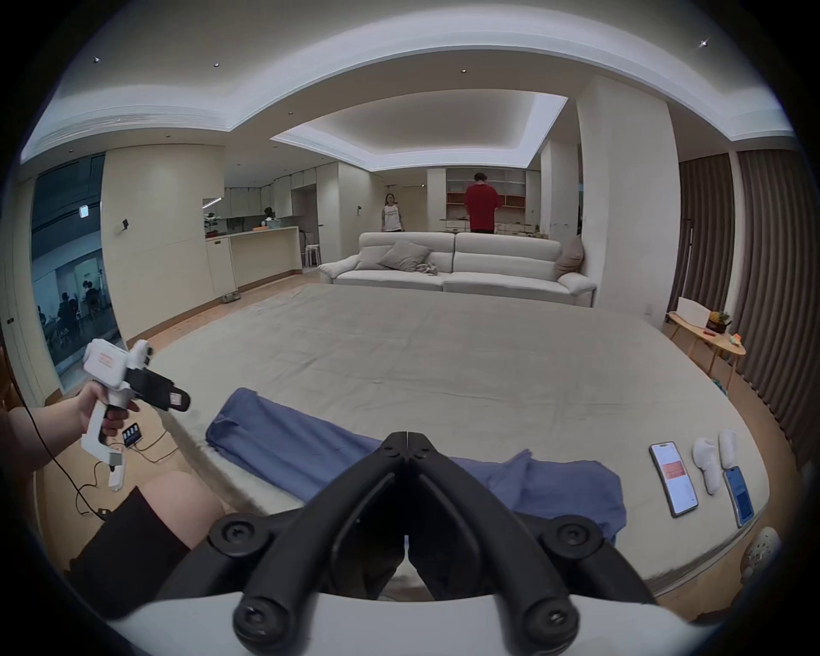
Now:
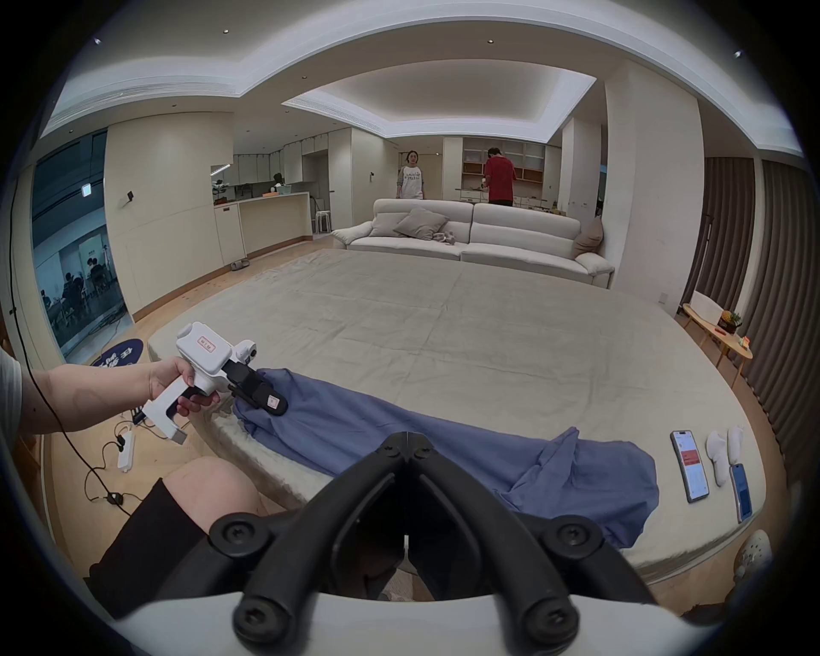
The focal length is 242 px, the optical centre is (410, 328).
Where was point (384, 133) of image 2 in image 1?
[370, 167]
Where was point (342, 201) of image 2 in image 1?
[331, 235]
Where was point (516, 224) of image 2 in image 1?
[497, 250]
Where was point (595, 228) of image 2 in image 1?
[575, 247]
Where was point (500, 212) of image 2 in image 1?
[480, 240]
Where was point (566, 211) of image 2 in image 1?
[548, 234]
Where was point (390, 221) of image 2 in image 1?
[375, 254]
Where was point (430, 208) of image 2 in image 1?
[413, 240]
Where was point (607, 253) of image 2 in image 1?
[588, 271]
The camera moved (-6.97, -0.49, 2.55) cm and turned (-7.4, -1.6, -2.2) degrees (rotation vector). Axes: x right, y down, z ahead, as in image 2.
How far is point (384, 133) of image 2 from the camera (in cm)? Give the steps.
In image 1: (370, 167)
Lens distortion: too large to triangulate
Depth by eye ≈ 453.7 cm
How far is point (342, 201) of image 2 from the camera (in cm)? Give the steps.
In image 1: (331, 235)
Lens distortion: too large to triangulate
Depth by eye ≈ 452.3 cm
